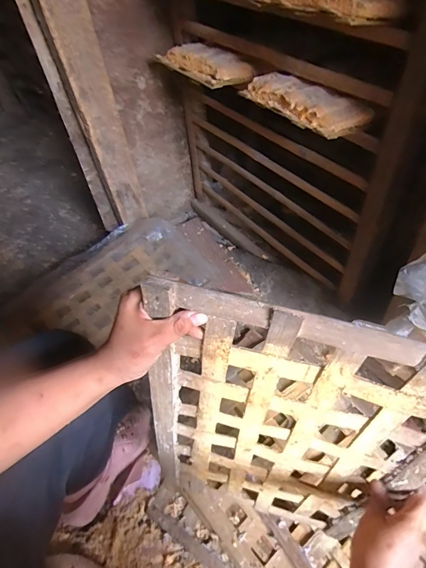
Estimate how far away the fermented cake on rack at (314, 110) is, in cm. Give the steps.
Edges: (252, 79), (362, 126)
Physical span ≈ 21.7 cm
Span in the image = sqrt((362 - 252)^2 + (126 - 79)^2) = 120 px
Focal length ≈ 340 px
Depth = focal length * physical span / span in the image = 340 * 21.7 / 120 = 61.5 cm
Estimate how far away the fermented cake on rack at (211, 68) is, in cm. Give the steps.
Edges: (155, 56), (256, 74)
Physical span ≈ 23.0 cm
Span in the image = sqrt((256 - 155)^2 + (74 - 56)^2) = 103 px
Depth = focal length * physical span / span in the image = 340 * 23.0 / 103 = 75.9 cm
